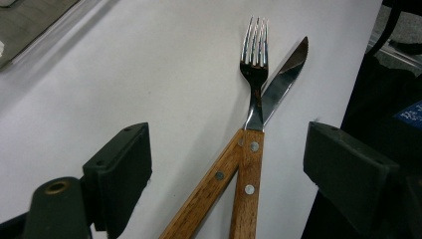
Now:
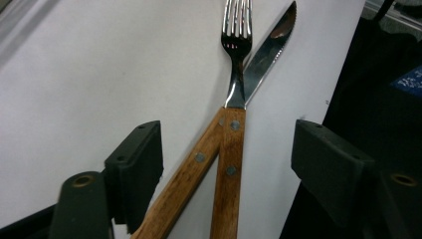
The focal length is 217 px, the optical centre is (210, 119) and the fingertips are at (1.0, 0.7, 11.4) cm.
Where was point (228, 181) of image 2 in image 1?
[246, 199]
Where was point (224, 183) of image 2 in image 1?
[242, 202]
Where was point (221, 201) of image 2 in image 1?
[239, 219]
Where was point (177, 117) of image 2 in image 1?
[198, 136]
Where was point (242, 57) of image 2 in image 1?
[260, 84]
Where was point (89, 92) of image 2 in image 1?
[116, 108]
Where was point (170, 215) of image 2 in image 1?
[189, 231]
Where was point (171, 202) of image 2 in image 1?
[191, 218]
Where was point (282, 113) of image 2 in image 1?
[295, 137]
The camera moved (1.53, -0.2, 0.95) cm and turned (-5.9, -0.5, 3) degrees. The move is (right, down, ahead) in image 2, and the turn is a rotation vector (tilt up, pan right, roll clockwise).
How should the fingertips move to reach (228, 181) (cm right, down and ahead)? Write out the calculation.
Same point in image 1: (246, 199)
Lens distortion: small
With the camera's turn undone = (246, 199) rotated by (5.9, 0.5, -3) degrees = (250, 173)
Shift in x = 250 − 228 = 22 px
Pixels from centre = 250 − 210 = 40 px
Depth = (focal length × move right − pixels from centre × move ahead) ÷ shift = (217 × 1.53 − 40 × 0.95) ÷ 22 = (332.01 − 38) ÷ 22 = 294.01 ÷ 22 = 13.4 cm
Right of the camera = (x − centre x) × depth ÷ focal length = (228 − 210) × 13.4 ÷ 217 = 1.1 cm
Down from the camera = (y − centre y) × depth ÷ focal length = (181 − 119) × 13.4 ÷ 217 = 3.8 cm
Offset = (right, down, depth) − fingertips = (1.1, 3.8, 13.4) − (1.0, 0.7, 11.4) = (0.1, 3.1, 2.0) cm
Between the fingers? no
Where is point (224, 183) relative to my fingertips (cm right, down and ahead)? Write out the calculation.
Same point in image 1: (242, 202)
Lens distortion: small
With the camera's turn undone = (242, 202) rotated by (5.9, 0.5, -3) degrees = (246, 176)
Shift in x = 246 − 224 = 22 px
Pixels from centre = 246 − 210 = 36 px
Depth = (focal length × move right − pixels from centre × move ahead) ÷ shift = (217 × 1.53 − 36 × 0.95) ÷ 22 = (332.01 − 34.2) ÷ 22 = 297.81 ÷ 22 = 13.5 cm
Right of the camera = (x − centre x) × depth ÷ focal length = (224 − 210) × 13.5 ÷ 217 = 0.9 cm
Down from the camera = (y − centre y) × depth ÷ focal length = (183 − 119) × 13.5 ÷ 217 = 4.0 cm
Offset = (right, down, depth) − fingertips = (0.9, 4.0, 13.5) − (1.0, 0.7, 11.4) = (-0.1, 3.3, 2.1) cm
Between the fingers? no
